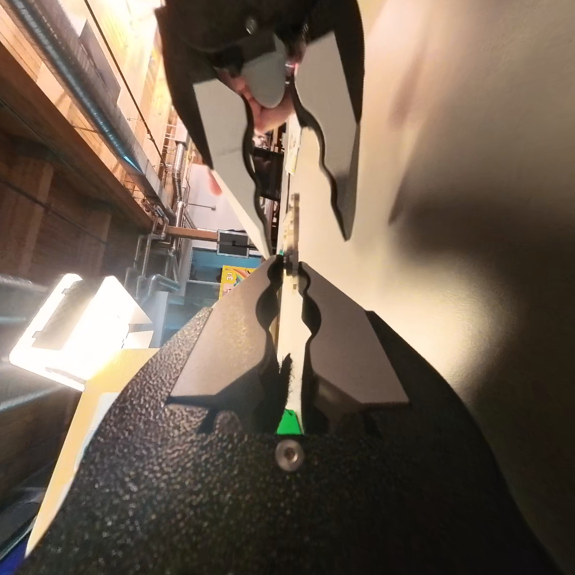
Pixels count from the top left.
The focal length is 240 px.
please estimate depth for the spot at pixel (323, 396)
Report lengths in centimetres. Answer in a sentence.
From the lens, the spot at pixel (323, 396) is about 7.0 cm away.

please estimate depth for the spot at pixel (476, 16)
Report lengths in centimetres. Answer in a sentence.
From the lens, the spot at pixel (476, 16) is about 9.8 cm away.

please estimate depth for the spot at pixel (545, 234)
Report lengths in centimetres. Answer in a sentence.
From the lens, the spot at pixel (545, 234) is about 6.8 cm away.

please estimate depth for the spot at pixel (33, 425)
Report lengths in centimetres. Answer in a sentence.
From the lens, the spot at pixel (33, 425) is about 293.3 cm away.

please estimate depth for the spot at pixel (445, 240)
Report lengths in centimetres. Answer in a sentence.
From the lens, the spot at pixel (445, 240) is about 10.2 cm away.

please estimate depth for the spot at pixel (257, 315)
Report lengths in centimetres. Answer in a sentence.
From the lens, the spot at pixel (257, 315) is about 9.2 cm away.

